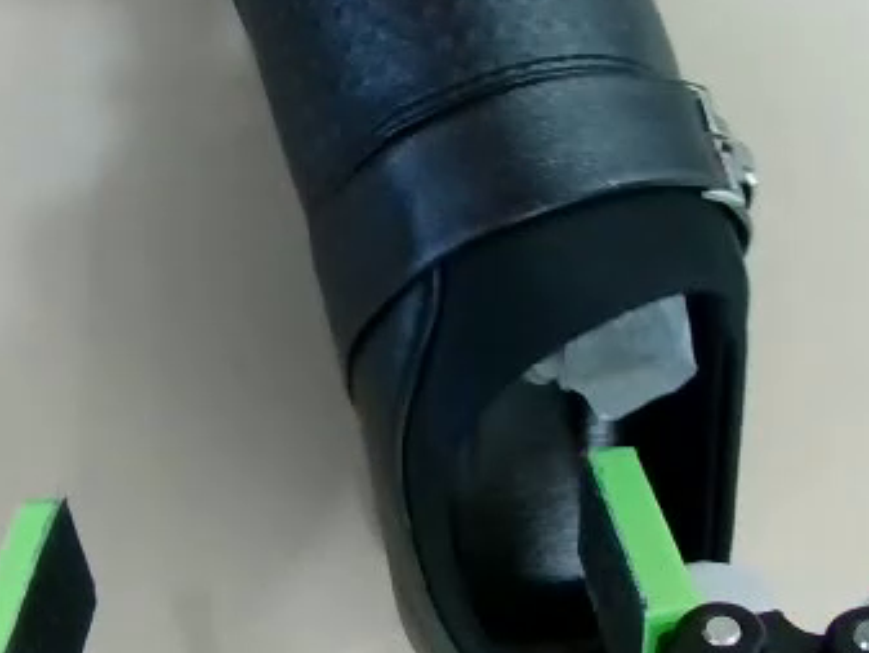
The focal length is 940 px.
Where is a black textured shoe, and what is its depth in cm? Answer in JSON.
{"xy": [524, 194], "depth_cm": 13.9}
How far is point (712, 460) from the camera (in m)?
0.169
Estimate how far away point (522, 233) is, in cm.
13.9
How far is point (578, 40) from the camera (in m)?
0.149
